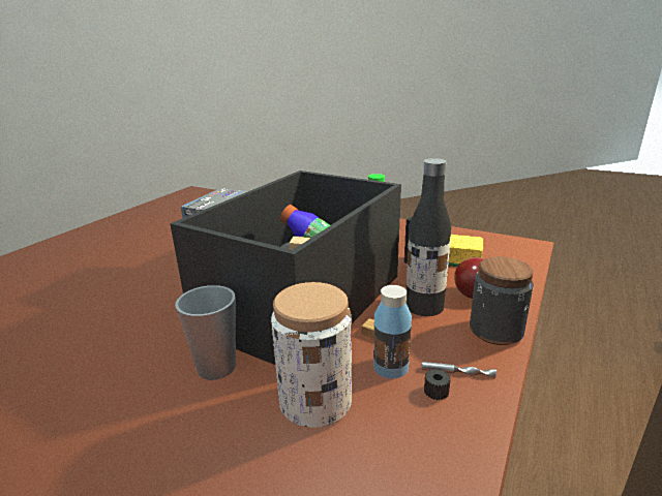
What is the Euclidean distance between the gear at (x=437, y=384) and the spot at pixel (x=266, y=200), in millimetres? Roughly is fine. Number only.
399
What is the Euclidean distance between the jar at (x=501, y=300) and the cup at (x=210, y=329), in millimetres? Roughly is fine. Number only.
365
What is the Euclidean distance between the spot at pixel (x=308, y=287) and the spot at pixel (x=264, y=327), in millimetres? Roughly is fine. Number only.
117
